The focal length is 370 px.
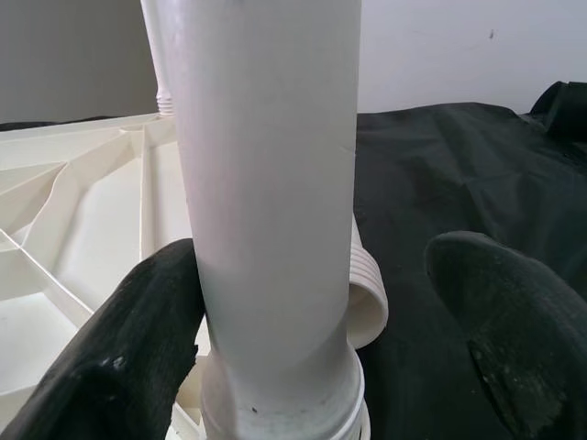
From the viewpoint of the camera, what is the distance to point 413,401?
0.16m

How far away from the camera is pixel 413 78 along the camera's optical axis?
45.1 cm

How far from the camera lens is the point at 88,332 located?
0.06m

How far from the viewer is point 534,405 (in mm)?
63

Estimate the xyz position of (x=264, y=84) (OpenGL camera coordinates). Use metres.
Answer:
(-0.004, 0.022, -0.061)

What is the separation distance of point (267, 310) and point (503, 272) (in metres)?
0.05

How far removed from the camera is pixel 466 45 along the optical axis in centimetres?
42.6

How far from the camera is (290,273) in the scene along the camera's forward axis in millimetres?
73

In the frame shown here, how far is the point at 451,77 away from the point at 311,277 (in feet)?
1.49

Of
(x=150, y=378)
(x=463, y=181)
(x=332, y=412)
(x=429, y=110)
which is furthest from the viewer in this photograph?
(x=429, y=110)

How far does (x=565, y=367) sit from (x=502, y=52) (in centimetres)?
46.7

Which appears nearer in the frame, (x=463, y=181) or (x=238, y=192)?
(x=238, y=192)

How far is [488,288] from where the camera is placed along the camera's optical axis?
0.238 feet

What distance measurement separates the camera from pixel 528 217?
0.28m

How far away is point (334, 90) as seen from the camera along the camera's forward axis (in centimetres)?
6.4

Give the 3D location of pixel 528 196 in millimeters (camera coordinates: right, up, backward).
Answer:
(201, 17, -307)

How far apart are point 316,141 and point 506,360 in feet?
0.18

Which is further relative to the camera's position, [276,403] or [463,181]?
[463,181]

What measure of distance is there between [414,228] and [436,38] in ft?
0.91

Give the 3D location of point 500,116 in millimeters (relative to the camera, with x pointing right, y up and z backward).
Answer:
(254, 121, -441)

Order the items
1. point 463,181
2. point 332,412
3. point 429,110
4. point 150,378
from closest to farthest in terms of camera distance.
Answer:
point 150,378 < point 332,412 < point 463,181 < point 429,110

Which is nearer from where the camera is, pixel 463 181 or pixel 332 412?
pixel 332 412
